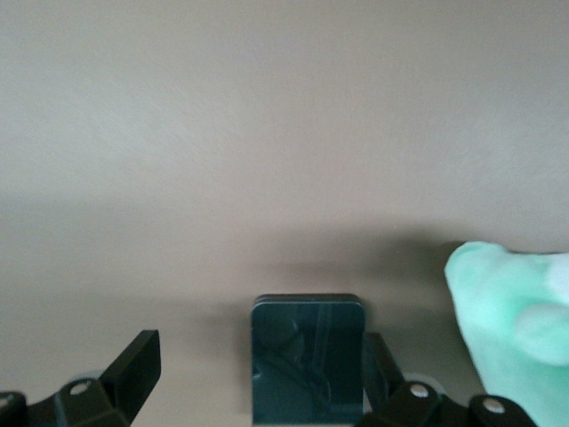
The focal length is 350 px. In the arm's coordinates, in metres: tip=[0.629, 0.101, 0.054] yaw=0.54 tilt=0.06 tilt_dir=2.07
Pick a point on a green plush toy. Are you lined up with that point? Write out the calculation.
Green plush toy: pixel (507, 311)
Going straight down, the gripper lands at: (268, 306)
Offset right in the picture ≈ 0.111 m
Offset up in the picture ≈ 0.015 m
Picture right, in the arm's axes = (cos(yaw), sin(yaw)) = (cos(0.54), sin(0.54)) = (0.858, 0.514)
Picture up, in the arm's axes = (-sin(yaw), cos(yaw)) = (-0.514, 0.858)
Move = offset right × picture right + offset up × picture up = 0.111 × (0.858, 0.514) + 0.015 × (-0.514, 0.858) = (0.088, 0.070) m
Target = tip + move = (0.629, 0.101) + (0.088, 0.070) = (0.717, 0.171) m
Distance to move = √(0.088² + 0.070²) = 0.112 m
Lined up (within 0.02 m)? 0.112 ≥ 0.02, so no
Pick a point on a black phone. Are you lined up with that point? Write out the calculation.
Black phone: pixel (308, 357)
Going straight down, the gripper lands at: (268, 306)
Offset right in the picture ≈ 0.024 m
Offset up in the picture ≈ -0.033 m
Picture right, in the arm's axes = (cos(yaw), sin(yaw)) = (cos(0.54), sin(0.54)) = (0.858, 0.514)
Picture up, in the arm's axes = (-sin(yaw), cos(yaw)) = (-0.514, 0.858)
Move = offset right × picture right + offset up × picture up = 0.024 × (0.858, 0.514) + (-0.033) × (-0.514, 0.858) = (0.038, -0.016) m
Target = tip + move = (0.629, 0.101) + (0.038, -0.016) = (0.667, 0.085) m
Distance to move = √(0.038² + (-0.016)²) = 0.041 m
Lined up (within 0.02 m)? 0.041 ≥ 0.02, so no
